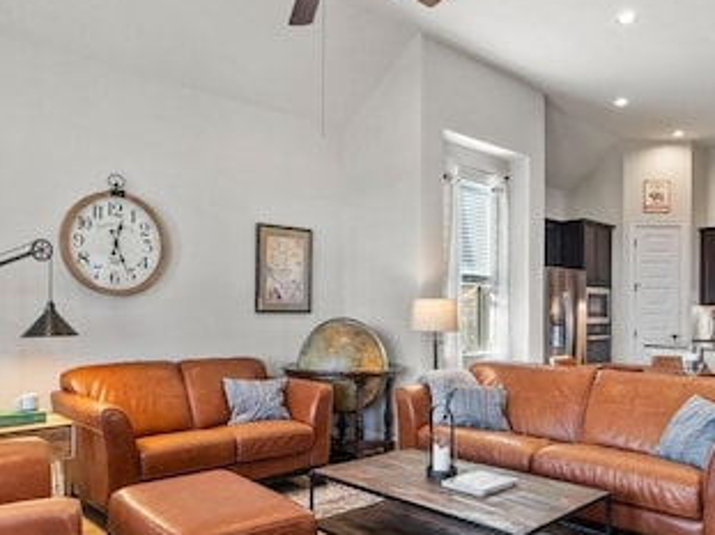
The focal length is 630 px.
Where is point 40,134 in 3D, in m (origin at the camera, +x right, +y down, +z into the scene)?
(-2.22, -0.91, 4.60)

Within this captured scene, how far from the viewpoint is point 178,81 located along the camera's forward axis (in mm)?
5322

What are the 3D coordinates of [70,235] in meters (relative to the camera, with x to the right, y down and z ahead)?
(-2.06, -0.21, 4.64)

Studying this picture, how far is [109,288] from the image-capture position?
478 centimetres

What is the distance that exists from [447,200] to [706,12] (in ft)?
8.33

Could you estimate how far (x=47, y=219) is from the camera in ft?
15.0

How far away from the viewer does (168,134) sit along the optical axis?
207 inches

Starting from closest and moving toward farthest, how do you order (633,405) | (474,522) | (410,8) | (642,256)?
(474,522) → (633,405) → (410,8) → (642,256)

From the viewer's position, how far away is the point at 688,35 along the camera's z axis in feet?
18.5

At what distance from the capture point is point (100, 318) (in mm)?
4772

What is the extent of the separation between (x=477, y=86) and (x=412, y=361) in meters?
2.72

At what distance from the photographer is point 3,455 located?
8.43 feet

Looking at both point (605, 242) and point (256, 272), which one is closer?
point (256, 272)

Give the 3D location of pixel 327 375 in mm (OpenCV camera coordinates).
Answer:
(-240, 897, 5111)

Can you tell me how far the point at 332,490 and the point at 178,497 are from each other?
2064 mm

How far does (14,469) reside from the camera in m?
2.56

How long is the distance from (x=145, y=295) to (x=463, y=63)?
357 cm

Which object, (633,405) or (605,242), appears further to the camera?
(605,242)

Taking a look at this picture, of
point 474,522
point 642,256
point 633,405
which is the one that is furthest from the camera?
point 642,256

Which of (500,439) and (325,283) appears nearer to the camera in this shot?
(500,439)

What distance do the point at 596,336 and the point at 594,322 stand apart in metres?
0.24

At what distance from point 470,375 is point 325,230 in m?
2.24

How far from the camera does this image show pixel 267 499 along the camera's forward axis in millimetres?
2487
